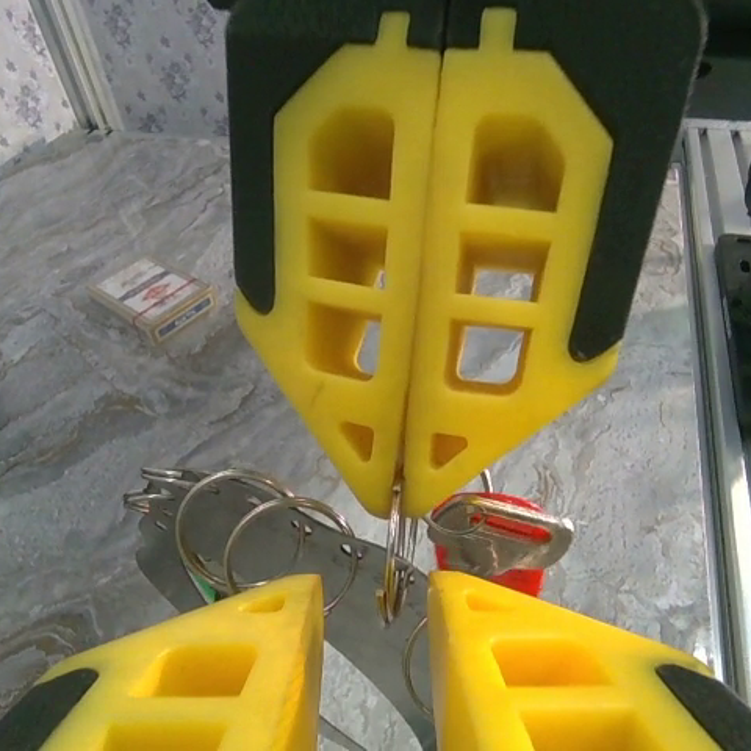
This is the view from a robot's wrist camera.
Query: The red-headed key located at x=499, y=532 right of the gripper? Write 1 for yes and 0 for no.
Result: 1
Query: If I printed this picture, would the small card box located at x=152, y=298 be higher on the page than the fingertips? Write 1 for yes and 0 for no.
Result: 1.
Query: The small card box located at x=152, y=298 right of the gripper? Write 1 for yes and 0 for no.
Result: 0
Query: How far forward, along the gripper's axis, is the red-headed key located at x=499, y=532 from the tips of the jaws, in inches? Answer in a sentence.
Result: The remaining forward travel before the fingers are even with the red-headed key located at x=499, y=532 is 1.0 inches.
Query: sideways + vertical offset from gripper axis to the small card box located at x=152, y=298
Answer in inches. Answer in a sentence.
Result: The sideways and vertical offset from the gripper's axis to the small card box located at x=152, y=298 is 6.4 inches to the left and 2.8 inches down.
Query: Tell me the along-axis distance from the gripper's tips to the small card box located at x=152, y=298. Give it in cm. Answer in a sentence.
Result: Along where the gripper points, the separation between its tips and the small card box located at x=152, y=298 is 36.4 centimeters.
